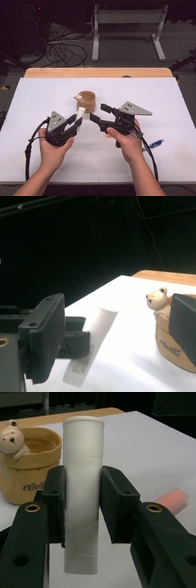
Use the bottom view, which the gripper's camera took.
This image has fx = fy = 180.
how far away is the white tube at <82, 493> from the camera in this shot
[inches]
Roughly 3.6 inches from the viewpoint.
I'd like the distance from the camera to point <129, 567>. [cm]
Looks like 19.5 centimetres.
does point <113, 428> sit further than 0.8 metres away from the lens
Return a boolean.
False
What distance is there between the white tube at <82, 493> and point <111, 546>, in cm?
I get 13.6 centimetres.
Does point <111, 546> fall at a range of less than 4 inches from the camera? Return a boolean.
False
